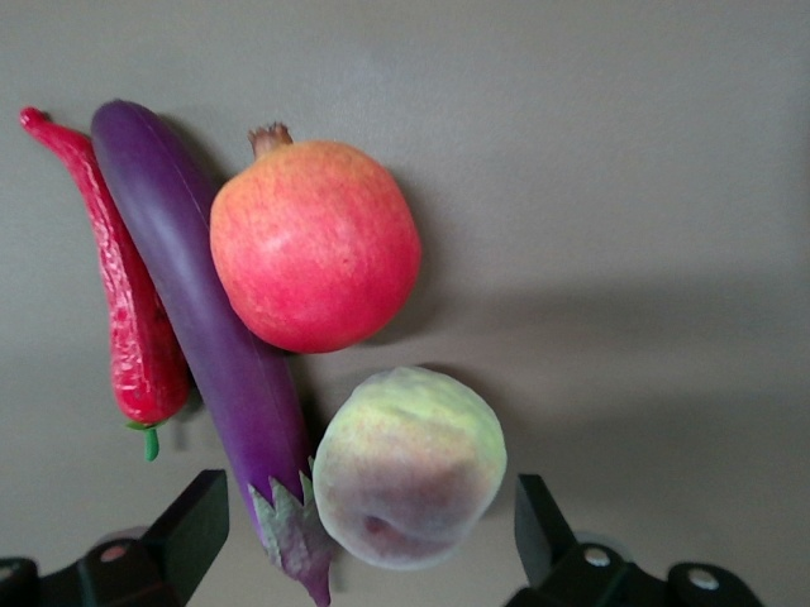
Query: Work out where to send the fingers, relative to themselves, to reach the peach. Reply in plain English.
Result: Estimate: 1.1 centimeters to the right, 0.5 centimeters up and 0.2 centimeters forward.
